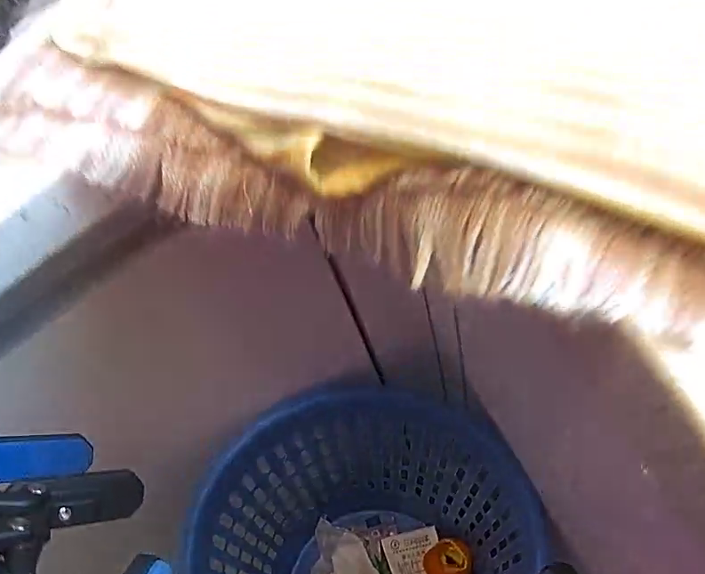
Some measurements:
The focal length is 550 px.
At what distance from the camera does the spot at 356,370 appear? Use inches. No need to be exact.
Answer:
Around 16 inches
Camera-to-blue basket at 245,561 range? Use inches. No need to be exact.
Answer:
Around 16 inches
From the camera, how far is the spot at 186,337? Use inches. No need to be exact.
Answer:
Around 12 inches
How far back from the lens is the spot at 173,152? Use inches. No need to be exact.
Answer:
Around 7 inches
